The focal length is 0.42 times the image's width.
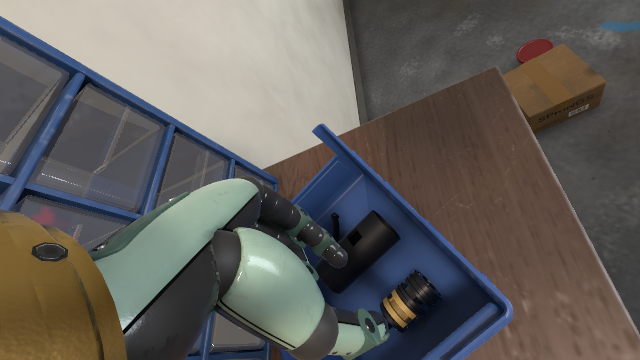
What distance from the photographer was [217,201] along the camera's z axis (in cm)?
8.7

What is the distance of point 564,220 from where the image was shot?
19.0 centimetres

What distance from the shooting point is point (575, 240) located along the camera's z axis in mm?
183

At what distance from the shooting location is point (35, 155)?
0.174 metres

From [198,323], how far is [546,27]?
149.1 cm

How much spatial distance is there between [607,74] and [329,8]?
120.7 centimetres

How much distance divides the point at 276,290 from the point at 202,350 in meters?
0.202

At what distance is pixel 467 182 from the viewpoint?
236mm

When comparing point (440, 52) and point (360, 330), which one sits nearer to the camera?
point (360, 330)

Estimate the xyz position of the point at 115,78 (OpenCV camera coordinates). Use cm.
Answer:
(-29.1, -14.5, 39.8)

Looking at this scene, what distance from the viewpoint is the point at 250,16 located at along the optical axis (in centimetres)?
77.0

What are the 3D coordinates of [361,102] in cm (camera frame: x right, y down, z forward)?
(21.0, -39.2, 141.2)

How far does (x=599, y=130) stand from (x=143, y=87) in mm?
1205

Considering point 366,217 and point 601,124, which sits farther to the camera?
point 601,124

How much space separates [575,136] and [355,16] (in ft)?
4.756

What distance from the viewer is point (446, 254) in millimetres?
219

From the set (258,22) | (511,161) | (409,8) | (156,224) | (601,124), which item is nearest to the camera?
(156,224)

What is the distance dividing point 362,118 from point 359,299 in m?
1.177

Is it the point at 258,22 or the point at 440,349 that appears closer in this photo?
the point at 440,349

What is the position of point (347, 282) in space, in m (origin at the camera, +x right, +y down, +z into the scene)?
(0.023, 0.086, 0.235)

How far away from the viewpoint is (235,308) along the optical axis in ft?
0.240

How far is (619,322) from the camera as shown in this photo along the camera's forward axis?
159mm

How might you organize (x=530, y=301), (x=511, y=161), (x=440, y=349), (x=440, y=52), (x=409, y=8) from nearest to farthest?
(x=440, y=349), (x=530, y=301), (x=511, y=161), (x=440, y=52), (x=409, y=8)
